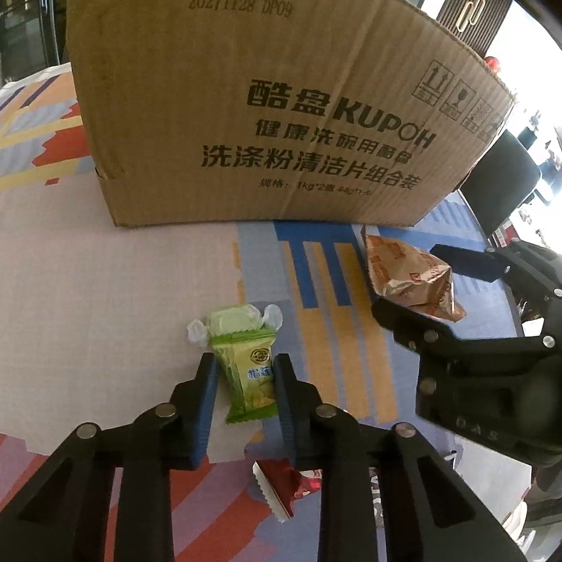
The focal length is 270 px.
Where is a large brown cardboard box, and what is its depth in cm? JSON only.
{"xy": [218, 110], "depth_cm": 8.5}
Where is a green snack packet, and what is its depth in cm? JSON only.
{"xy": [244, 354], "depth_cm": 12.0}
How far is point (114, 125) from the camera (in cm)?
8.0
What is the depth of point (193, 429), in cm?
7.3
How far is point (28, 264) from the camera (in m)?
0.129
